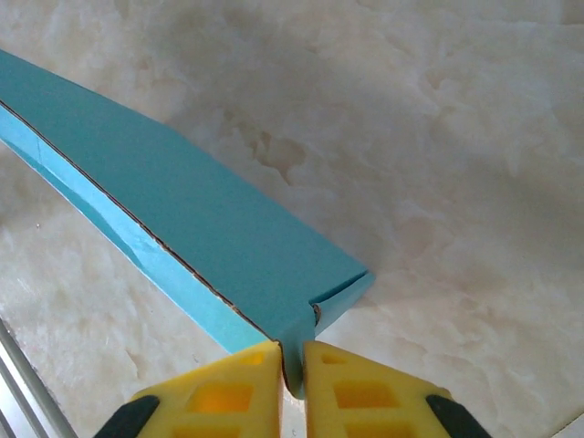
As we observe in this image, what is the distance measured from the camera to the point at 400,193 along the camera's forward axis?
224 millimetres

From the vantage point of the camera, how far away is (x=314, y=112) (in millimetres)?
246

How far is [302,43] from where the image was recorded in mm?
254

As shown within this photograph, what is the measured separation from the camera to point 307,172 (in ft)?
0.802

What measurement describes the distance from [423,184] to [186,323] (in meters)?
0.191

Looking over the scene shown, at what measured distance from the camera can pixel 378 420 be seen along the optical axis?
5.8cm

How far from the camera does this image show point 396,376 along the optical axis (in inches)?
2.80

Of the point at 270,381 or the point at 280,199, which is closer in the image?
the point at 270,381

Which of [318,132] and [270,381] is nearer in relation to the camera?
[270,381]

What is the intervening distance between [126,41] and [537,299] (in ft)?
1.177

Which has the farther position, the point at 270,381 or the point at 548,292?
the point at 548,292

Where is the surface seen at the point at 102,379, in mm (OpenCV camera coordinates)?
(-150, 124, 282)

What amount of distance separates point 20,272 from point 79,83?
0.178 metres

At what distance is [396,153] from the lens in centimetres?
22.7

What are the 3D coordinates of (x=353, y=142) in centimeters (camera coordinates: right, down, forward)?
(4.0, -5.3, 23.6)

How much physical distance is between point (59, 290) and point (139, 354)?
0.097 metres

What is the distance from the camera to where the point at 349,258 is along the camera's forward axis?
0.222 meters

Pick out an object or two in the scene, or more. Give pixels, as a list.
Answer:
- blue paper box (210, 219)
